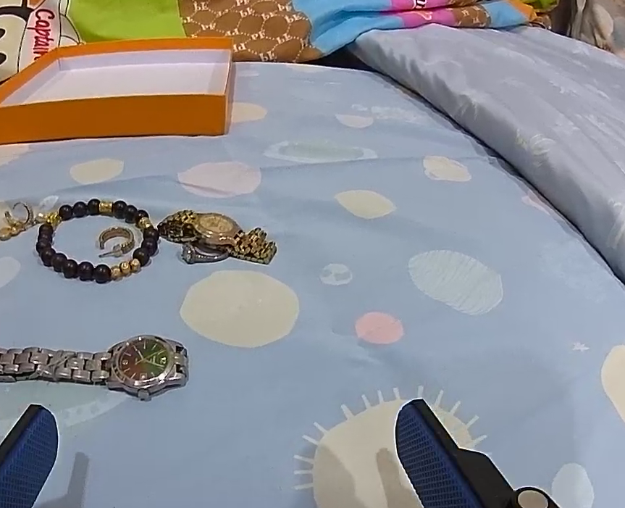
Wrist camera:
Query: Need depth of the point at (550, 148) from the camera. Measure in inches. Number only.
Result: 11.3
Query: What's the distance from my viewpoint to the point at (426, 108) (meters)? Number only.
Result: 0.405
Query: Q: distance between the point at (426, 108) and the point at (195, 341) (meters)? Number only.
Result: 0.334
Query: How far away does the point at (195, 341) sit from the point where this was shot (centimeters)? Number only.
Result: 16.4
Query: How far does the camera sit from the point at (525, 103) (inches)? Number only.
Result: 14.2
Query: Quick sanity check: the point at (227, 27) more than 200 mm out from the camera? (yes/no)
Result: Yes.
